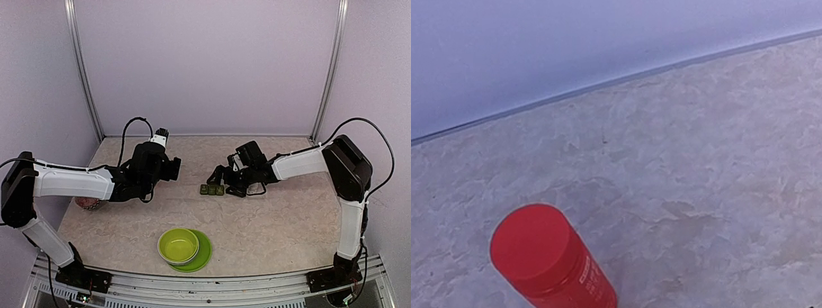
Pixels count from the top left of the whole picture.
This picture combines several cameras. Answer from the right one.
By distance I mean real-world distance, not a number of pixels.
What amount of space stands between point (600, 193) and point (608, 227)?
0.04 metres

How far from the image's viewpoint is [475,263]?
13.82 inches

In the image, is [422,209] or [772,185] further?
[422,209]

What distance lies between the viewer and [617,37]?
1.591ft

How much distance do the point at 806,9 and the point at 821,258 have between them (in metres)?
0.36

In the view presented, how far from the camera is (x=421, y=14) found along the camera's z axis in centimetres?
42.4

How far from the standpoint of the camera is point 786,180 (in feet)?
1.08

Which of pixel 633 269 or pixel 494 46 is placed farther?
pixel 494 46

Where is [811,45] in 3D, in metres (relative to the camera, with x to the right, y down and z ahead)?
(0.246, -0.137, 0.449)

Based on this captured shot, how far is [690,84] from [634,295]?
0.835ft

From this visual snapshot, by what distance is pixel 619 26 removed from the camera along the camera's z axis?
47.4 cm

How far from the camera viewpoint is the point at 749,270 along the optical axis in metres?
0.28

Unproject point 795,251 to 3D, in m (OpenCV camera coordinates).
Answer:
(0.139, 0.077, 0.283)

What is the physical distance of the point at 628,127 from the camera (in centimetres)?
42.6

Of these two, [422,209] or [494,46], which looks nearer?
[422,209]

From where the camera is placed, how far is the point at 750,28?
19.42 inches

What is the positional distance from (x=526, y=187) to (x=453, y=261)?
0.11 meters
